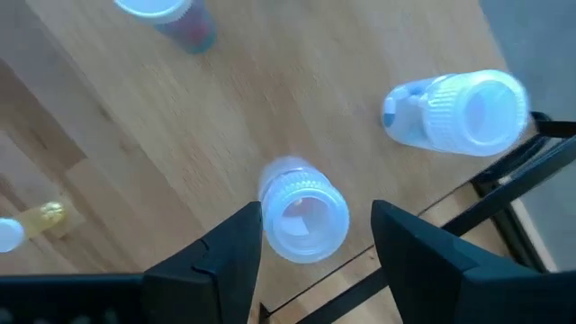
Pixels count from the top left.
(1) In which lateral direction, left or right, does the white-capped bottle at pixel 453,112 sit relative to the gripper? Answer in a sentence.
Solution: Measured against the claw, the white-capped bottle at pixel 453,112 lies right.
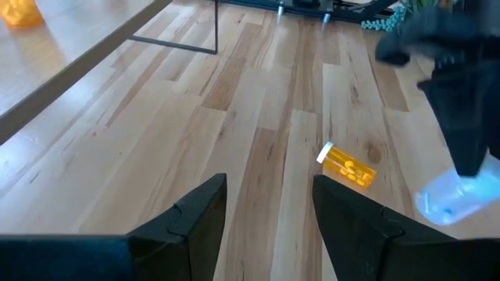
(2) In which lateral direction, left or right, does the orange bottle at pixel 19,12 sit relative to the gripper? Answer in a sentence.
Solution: Measured against the claw, the orange bottle at pixel 19,12 lies left.
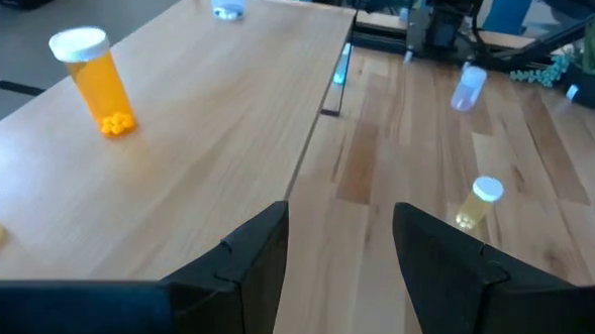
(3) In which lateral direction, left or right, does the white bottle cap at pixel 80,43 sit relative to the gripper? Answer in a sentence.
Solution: Measured against the claw, the white bottle cap at pixel 80,43 lies left.
